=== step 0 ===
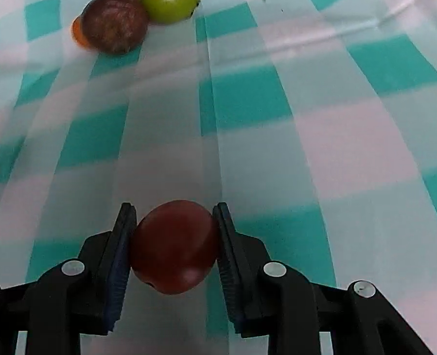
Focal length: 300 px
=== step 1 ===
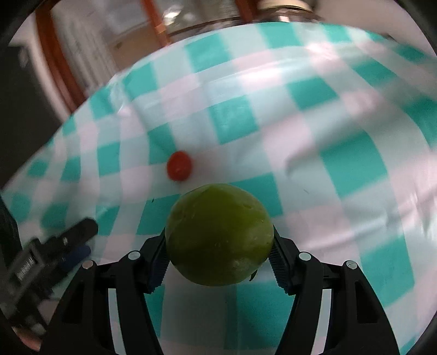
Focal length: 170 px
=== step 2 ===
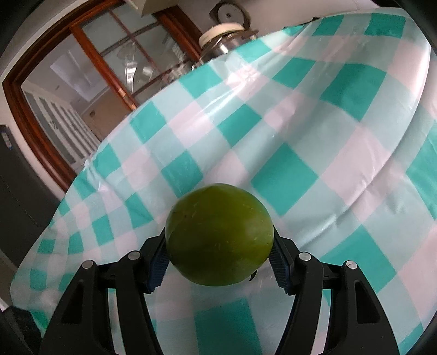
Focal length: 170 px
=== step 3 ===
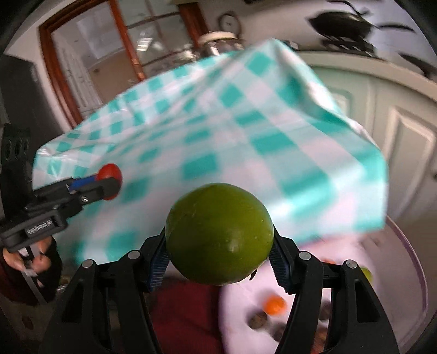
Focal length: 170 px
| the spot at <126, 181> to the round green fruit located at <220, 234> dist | 27.5cm |
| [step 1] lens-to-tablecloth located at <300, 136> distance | 16.7cm |
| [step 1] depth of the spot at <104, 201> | 24.7cm |
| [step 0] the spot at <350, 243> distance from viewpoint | 12.1cm |
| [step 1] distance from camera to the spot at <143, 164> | 24.9cm |
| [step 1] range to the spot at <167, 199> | 20.7cm |
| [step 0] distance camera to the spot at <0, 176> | 21.4cm |
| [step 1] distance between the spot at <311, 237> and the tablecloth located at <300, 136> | 10.9cm |
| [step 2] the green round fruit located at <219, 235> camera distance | 7.2cm |
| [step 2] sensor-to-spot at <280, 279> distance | 7.3cm |
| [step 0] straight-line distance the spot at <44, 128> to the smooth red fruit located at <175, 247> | 20.6cm |
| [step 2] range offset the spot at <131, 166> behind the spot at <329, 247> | 16.1cm |
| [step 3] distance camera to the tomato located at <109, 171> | 14.4cm |
